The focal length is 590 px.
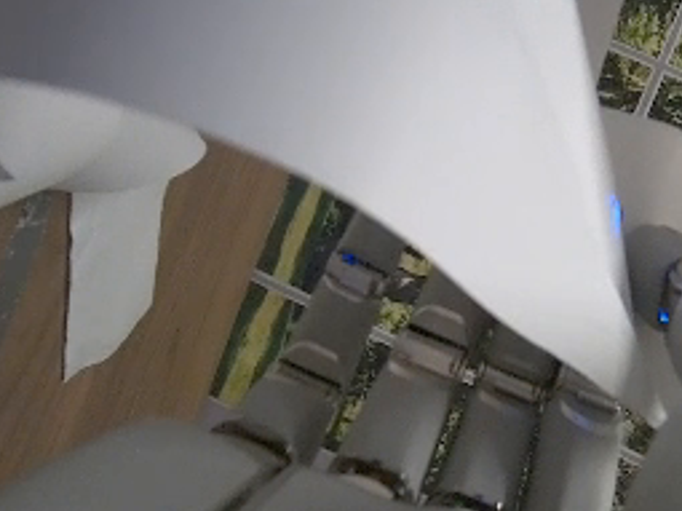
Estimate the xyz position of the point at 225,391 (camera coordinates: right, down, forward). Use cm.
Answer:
(-10.5, 12.6, 64.1)

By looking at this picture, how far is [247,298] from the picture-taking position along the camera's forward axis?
65.2 centimetres

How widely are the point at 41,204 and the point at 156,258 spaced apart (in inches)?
4.44

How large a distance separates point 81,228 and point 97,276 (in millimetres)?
37

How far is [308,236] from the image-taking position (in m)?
0.64

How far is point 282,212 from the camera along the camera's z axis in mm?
656

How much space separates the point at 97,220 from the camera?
43.8cm

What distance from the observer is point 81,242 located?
1.411ft

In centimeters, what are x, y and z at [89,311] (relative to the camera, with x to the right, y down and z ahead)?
(-14.9, 3.8, 45.6)

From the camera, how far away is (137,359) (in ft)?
1.72

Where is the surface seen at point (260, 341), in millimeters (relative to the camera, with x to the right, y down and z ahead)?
(-72, 80, 641)

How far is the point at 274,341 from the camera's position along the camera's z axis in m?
0.64

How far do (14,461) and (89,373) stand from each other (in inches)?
2.56

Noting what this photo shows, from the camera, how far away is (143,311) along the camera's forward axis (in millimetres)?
509

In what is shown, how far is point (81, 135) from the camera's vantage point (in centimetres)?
34.6
